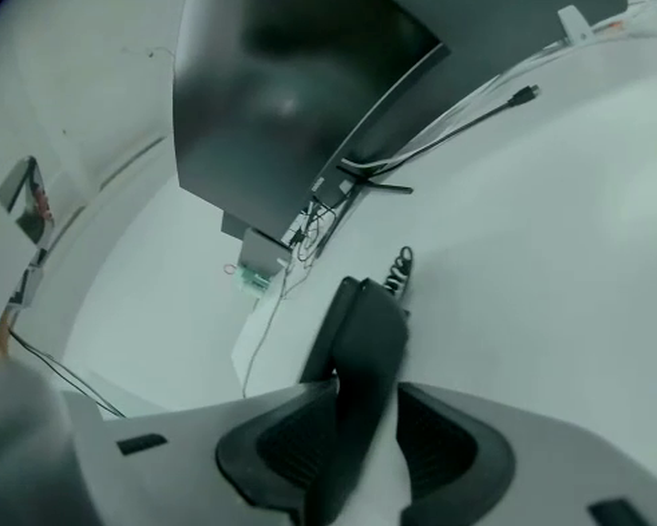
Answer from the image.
- Does the camera see the spot at (523, 269) from a shorter distance than the spot at (224, 362)? (yes/no)
- Yes
- how far away is the spot at (317, 185) from the camera in this shot
(in metres)
- The spot at (317, 185) is at a depth of 0.464 m.
- Check whether the distance from the camera to the spot at (489, 291) exceeds 0.05 m. (yes/no)
- Yes
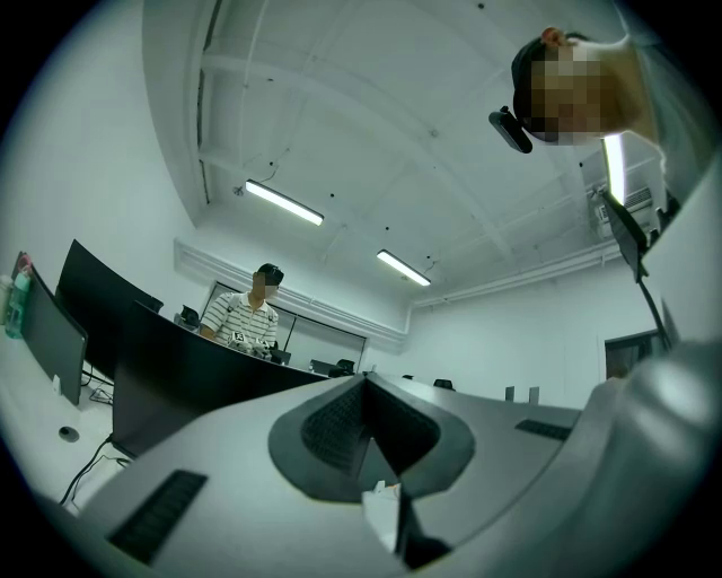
- Does the camera see the spot at (451, 355) from a shorter distance than the spot at (227, 164)? (yes/no)
- No
- how far away is the spot at (376, 182) from the camera in this shot
(in metres)
- The spot at (376, 182) is at a depth of 2.224 m.
- Check whether the distance from the camera to the spot at (222, 219) exceeds 4.7 m. (yes/no)
- No
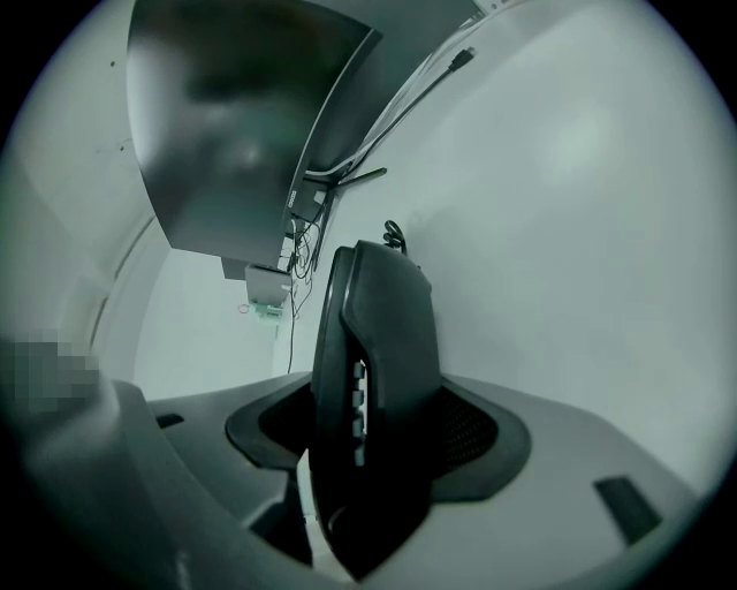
- Does the camera see the spot at (507, 182) from a shorter distance than the spot at (418, 255)? (yes/no)
- Yes
- how far away is the spot at (210, 295) from the camera in this shot
(in metres)
- The spot at (210, 295) is at a depth of 1.559 m.
- Check whether the distance from the camera to the spot at (434, 212) exceeds 0.3 m. (yes/no)
- No
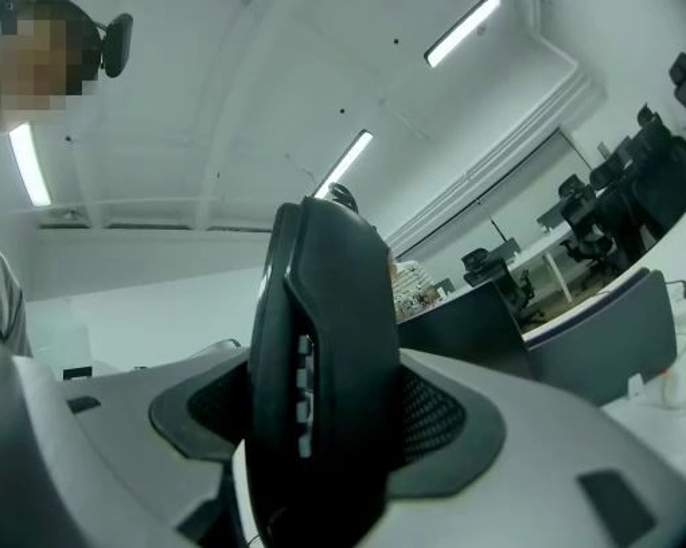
- Does the camera see the spot at (379, 85) from a shorter distance than the spot at (308, 86)? (yes/no)
- No
- how far away is the spot at (482, 160) from the camera in this shot
(in metres)
- The spot at (482, 160) is at a depth of 2.281 m.
- Check whether the distance from the camera to the spot at (178, 239) exceeds 1.7 m. (yes/no)
- Yes
